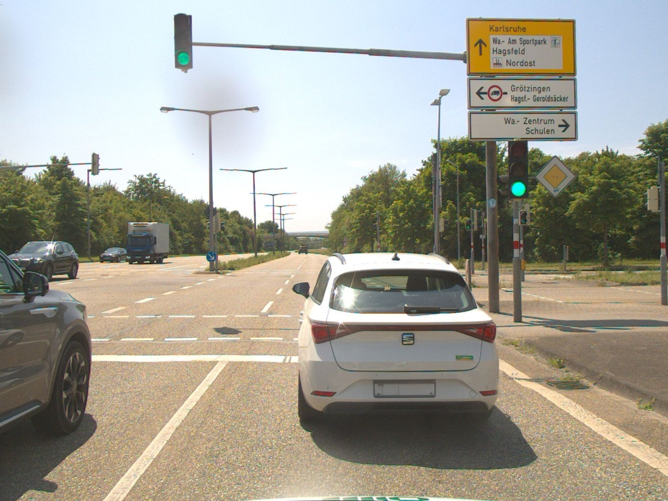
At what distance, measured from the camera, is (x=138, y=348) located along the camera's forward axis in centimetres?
1006

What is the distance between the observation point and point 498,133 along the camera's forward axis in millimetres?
15434

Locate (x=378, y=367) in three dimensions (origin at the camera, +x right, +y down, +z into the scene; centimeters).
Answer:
(32, 82, 494)

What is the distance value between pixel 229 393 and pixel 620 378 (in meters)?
4.21

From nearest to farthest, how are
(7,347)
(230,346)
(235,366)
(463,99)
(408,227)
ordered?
(7,347) < (235,366) < (230,346) < (463,99) < (408,227)

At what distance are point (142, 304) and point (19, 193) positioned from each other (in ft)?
166

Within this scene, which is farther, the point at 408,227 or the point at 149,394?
the point at 408,227

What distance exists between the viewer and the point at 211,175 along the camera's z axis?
38844mm

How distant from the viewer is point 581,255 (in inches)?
2232

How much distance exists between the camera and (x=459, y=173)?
5876 cm

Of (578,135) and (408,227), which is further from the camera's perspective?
(408,227)

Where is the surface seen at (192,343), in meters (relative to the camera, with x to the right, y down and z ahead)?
(-2.25, 1.41, 10.74)

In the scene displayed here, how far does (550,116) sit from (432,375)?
12010 millimetres

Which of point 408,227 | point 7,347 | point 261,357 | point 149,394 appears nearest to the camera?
point 7,347

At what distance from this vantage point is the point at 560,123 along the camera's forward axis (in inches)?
612

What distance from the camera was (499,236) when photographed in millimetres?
62446

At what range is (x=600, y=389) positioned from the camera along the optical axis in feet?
23.8

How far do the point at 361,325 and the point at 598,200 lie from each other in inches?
1778

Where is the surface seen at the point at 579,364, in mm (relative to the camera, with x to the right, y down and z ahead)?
(3040, 1349, 8341)

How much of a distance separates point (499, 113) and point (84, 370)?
1206 cm

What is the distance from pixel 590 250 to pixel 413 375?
184 ft

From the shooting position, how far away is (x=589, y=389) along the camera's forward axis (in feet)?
24.1
